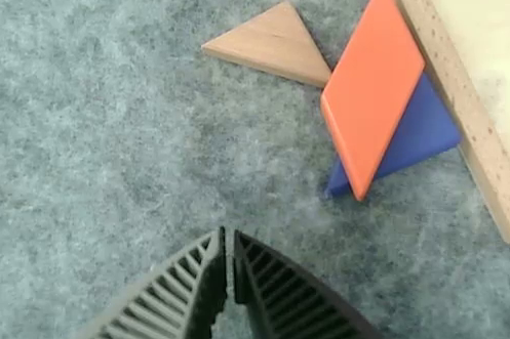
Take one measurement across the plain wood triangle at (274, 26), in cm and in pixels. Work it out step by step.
Physical size ≈ 2.2 cm
Endpoints: (262, 71), (282, 2)
Size in the image = √((282 - 262)² + (71 - 2)²) = 72 px
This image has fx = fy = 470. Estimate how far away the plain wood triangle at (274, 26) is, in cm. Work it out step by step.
Distance = focal length · physical size / size in the image = 470 · 2.2 / 72 = 14.4 cm
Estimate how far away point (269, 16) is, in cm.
14.4
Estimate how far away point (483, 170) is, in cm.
13.5
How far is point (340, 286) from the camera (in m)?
0.138
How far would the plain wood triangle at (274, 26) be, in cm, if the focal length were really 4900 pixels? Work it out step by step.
Distance = focal length · physical size / size in the image = 4900 · 2.2 / 72 = 149.7 cm
